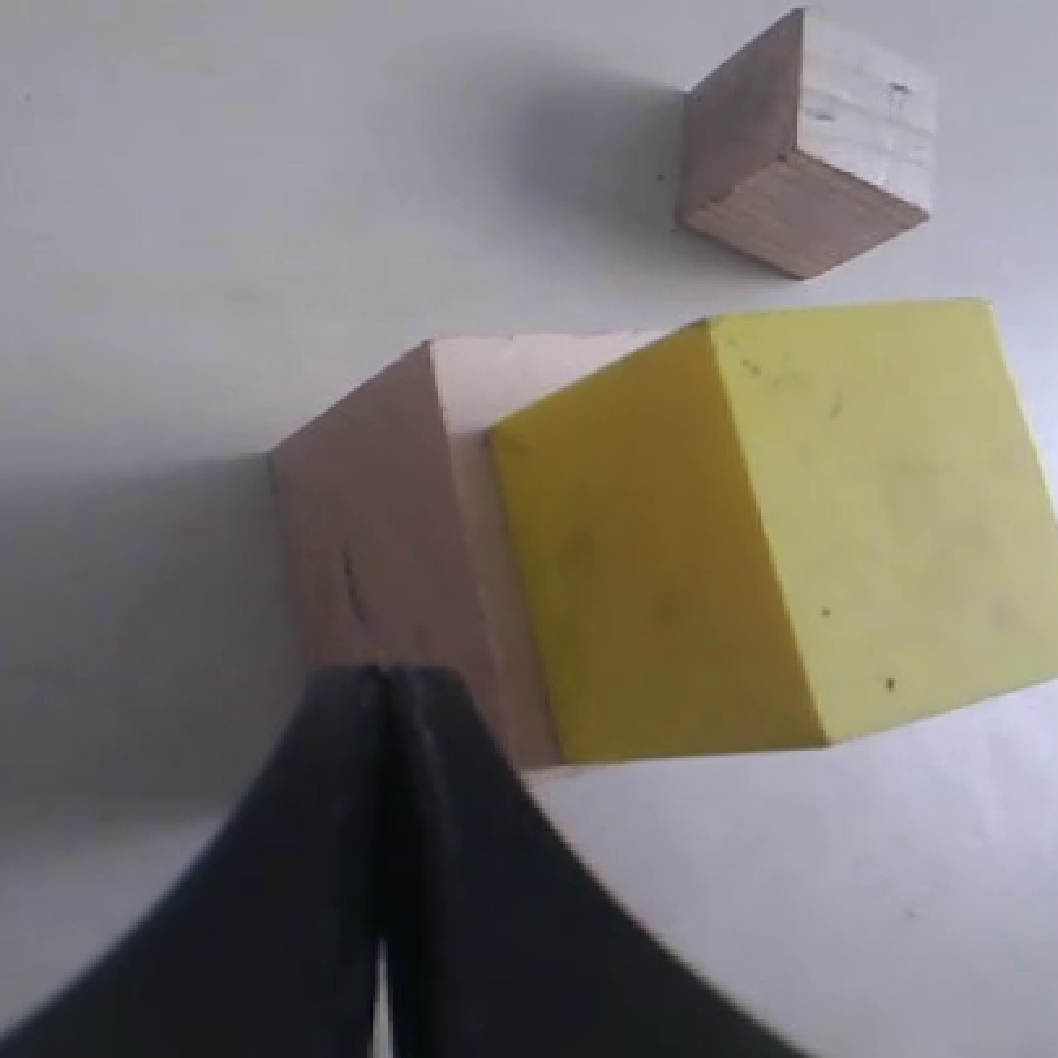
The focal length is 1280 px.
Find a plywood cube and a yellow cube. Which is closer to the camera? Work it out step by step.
Plywood cube: at (809, 134), depth ~ 34.0 cm
Yellow cube: at (785, 532), depth ~ 17.5 cm
Compare the depths: 17.5 < 34.0
Closer to the camera: yellow cube
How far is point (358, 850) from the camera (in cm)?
8.5
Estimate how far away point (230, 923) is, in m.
0.075
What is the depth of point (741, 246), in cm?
38.1
